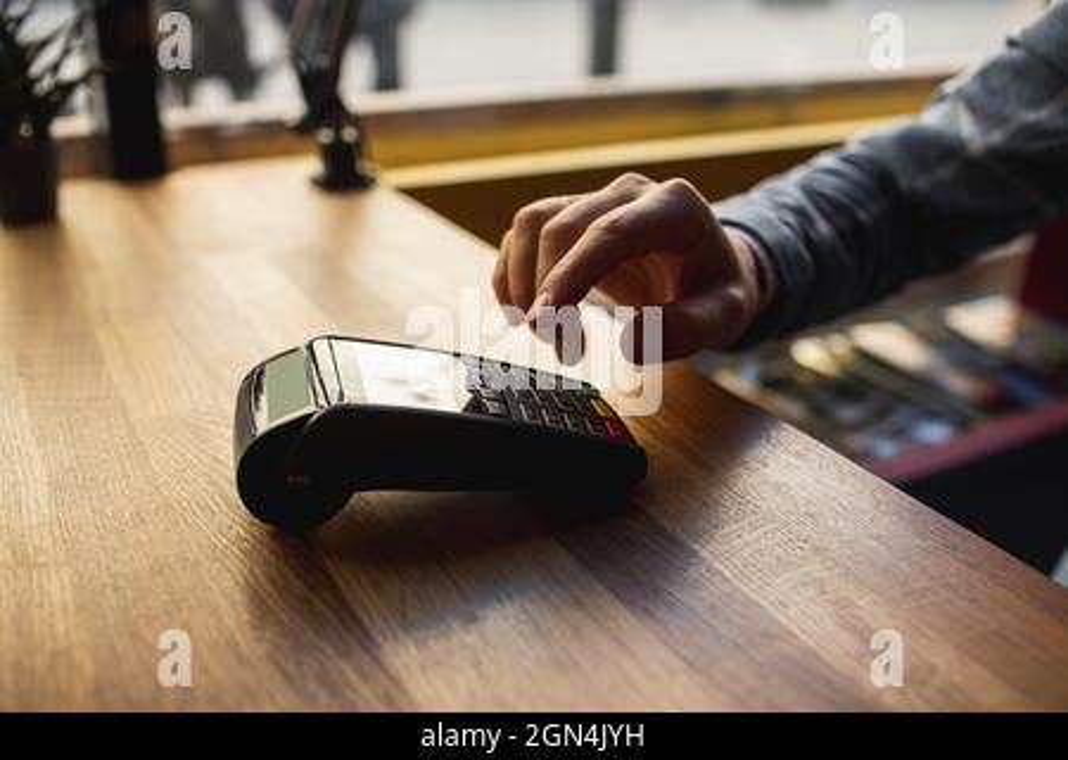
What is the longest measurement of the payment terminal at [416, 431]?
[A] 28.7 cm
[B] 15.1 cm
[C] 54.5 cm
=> B
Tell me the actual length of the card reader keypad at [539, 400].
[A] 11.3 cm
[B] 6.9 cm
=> B
